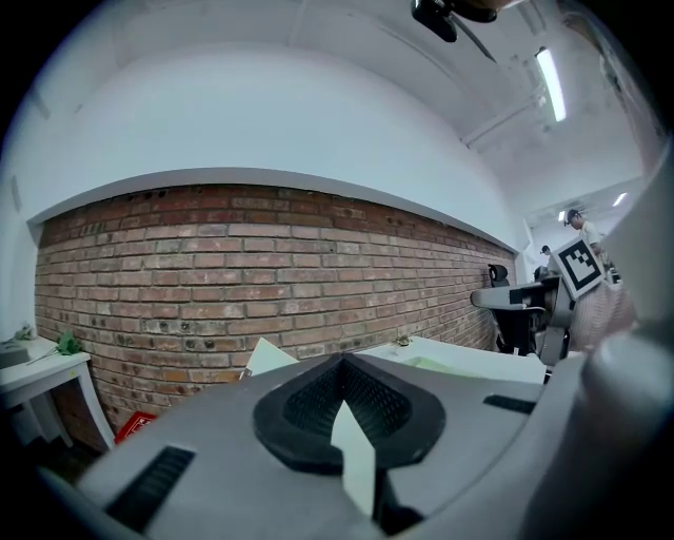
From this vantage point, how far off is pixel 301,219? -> 62.4 centimetres
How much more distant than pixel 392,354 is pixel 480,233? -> 55.1 centimetres
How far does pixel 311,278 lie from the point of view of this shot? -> 60.7 centimetres
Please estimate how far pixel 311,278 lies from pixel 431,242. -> 79.9 centimetres
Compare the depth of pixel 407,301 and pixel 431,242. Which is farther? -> pixel 431,242
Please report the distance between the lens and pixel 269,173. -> 47.4 centimetres
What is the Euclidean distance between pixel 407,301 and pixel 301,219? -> 64.0 centimetres
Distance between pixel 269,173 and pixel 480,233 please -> 161.4 centimetres
